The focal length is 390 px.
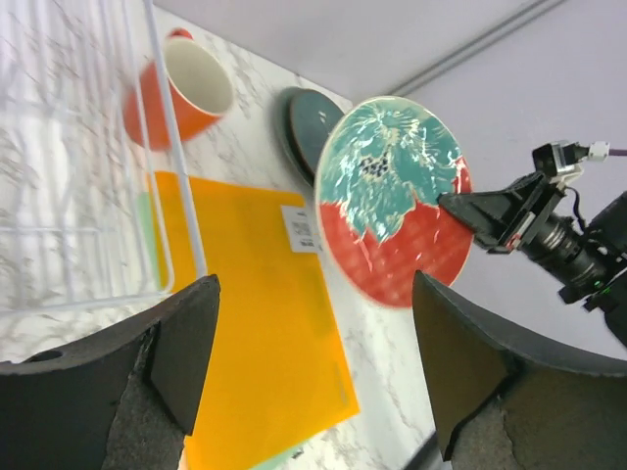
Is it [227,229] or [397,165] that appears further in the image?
[227,229]

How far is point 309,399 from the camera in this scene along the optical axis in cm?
45.6

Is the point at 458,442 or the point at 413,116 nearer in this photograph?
the point at 458,442

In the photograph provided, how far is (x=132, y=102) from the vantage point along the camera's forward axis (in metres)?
0.389

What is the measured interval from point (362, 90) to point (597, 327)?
661 mm

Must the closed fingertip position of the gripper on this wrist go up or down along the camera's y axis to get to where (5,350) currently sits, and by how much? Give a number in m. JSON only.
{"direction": "down", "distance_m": 0.062}

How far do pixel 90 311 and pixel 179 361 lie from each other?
0.870 feet

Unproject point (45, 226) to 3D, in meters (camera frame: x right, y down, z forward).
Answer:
(-0.227, -0.008, 0.315)

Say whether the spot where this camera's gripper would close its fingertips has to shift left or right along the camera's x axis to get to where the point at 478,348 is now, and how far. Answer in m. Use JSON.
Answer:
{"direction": "right", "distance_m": 0.038}

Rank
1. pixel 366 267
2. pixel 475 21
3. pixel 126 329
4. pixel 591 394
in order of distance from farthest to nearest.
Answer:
pixel 475 21, pixel 366 267, pixel 126 329, pixel 591 394

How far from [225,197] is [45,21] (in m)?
0.246

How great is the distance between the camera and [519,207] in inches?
16.75

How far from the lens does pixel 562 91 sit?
0.704 metres

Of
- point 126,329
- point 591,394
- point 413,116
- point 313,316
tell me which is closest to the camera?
point 591,394

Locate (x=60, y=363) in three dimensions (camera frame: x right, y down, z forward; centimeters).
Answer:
(-4.5, 2.2, 6.7)

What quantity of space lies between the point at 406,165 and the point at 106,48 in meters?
0.353

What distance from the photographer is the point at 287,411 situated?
42.7cm

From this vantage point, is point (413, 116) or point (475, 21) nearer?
point (413, 116)

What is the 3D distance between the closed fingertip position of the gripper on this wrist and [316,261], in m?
0.403

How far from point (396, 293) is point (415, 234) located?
7.5cm

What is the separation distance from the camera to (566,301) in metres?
0.441

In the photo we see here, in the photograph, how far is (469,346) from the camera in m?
0.091

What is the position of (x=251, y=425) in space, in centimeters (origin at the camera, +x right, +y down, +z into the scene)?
(-6.9, 19.3, 39.0)

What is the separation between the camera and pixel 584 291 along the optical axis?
41.9cm

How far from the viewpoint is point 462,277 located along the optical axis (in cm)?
82.2

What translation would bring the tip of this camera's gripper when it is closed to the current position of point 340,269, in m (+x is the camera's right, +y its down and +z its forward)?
(0.021, 0.012, 0.198)

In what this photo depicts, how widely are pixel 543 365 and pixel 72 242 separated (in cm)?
36.4
